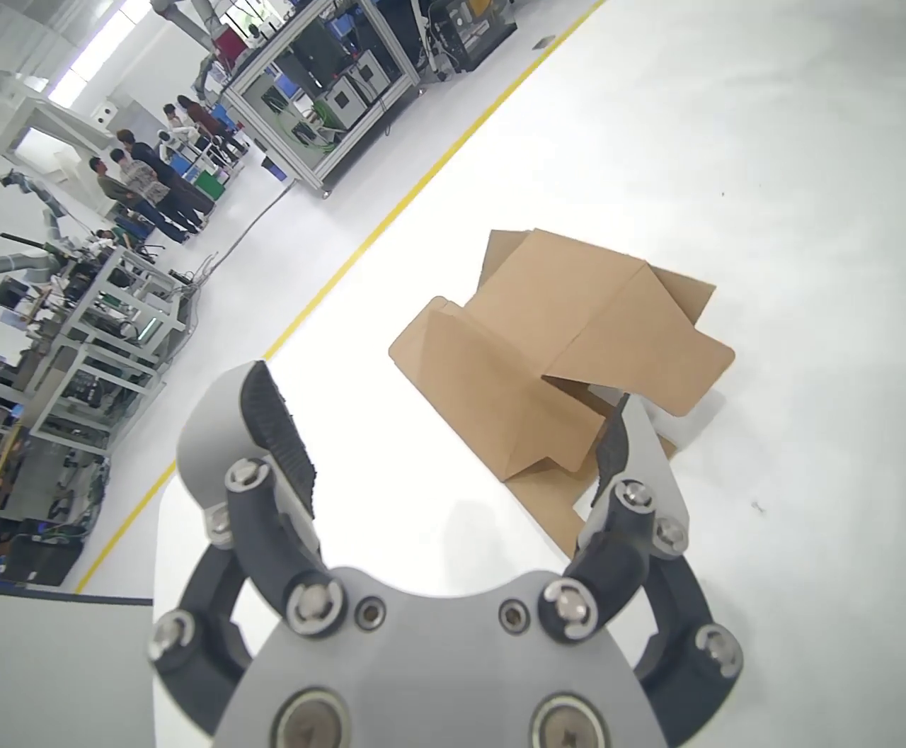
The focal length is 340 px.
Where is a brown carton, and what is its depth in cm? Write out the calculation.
Pixel: (561, 315)
Edge pixels: (477, 455), (641, 260)
Apparent size = sqrt((641 - 477)^2 + (455 - 260)^2) = 255 px
Real size ≈ 14.2 cm
Distance = focal length * real size / apparent size = 340 * 14.2 / 255 = 18.9 cm
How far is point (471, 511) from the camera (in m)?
0.214
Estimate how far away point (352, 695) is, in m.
0.048
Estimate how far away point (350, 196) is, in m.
2.354
